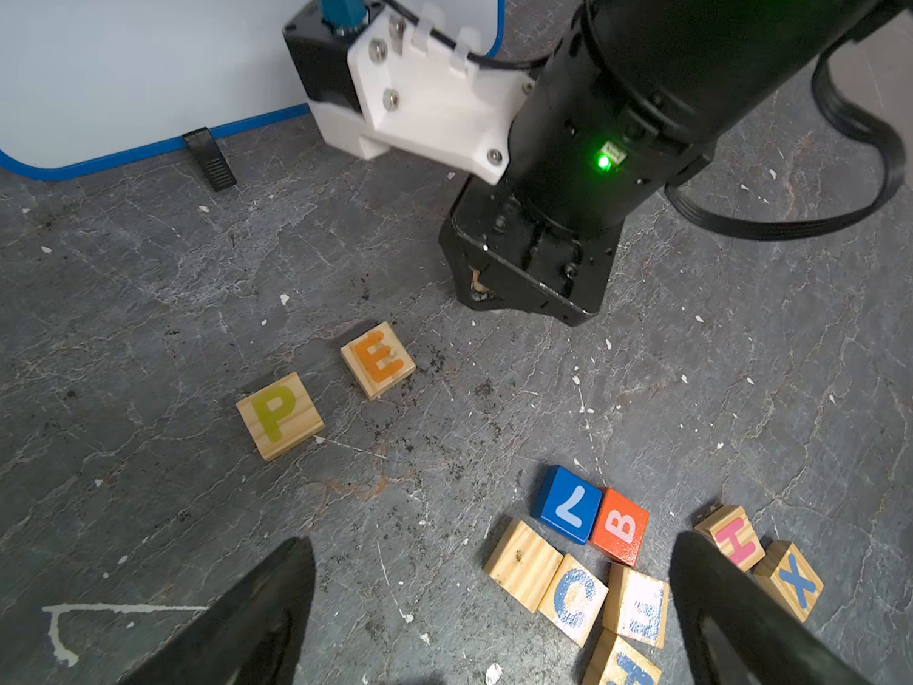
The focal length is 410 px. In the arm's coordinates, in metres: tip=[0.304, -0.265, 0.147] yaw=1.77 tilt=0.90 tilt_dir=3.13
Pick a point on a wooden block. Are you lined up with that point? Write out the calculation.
Wooden block: pixel (278, 412)
Where the gripper would land if lowered vertically: (427, 539)
Offset right in the picture: about -0.079 m
Offset up in the picture: about 0.055 m
Picture right, in the arm's axes = (cos(yaw), sin(yaw)) = (cos(1.77), sin(1.77)) = (-0.198, 0.980)
Picture up, in the arm's axes = (-sin(yaw), cos(yaw)) = (-0.980, -0.198)
Move = offset right * picture right + offset up * picture up = -0.079 * (-0.198, 0.980) + 0.055 * (-0.980, -0.198) = (-0.038, -0.088) m
New position = tip + move = (0.304, -0.265) + (-0.038, -0.088) = (0.266, -0.353) m
Length of the move = sqrt((-0.038)^2 + (-0.088)^2) = 0.096 m
Lined up (within 0.02 m)? 0.096 >= 0.02, so no
